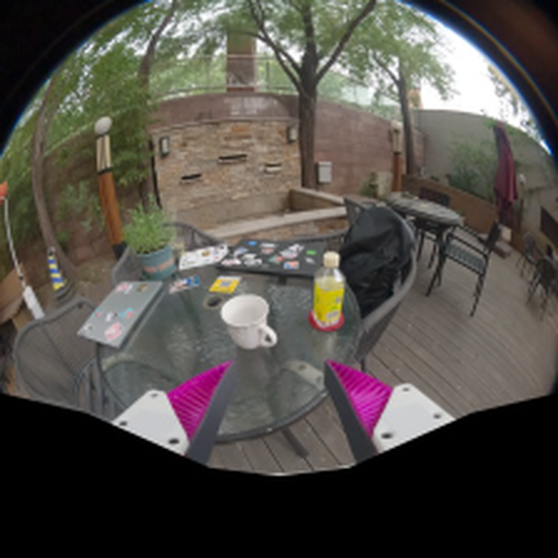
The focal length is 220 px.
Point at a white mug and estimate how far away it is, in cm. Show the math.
Location: (245, 317)
Opposite edges: (241, 298), (255, 348)
Span in the image = √((255 - 241)² + (348 - 298)²) = 52 px
Actual span ≈ 10.8 cm
Distance from the camera = focal length · actual span / span in the image = 220 · 10.8 / 52 = 45.7 cm
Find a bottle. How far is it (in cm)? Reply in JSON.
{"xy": [327, 280], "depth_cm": 43.2}
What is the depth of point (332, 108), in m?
3.419
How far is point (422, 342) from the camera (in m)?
1.263
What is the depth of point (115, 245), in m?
2.124
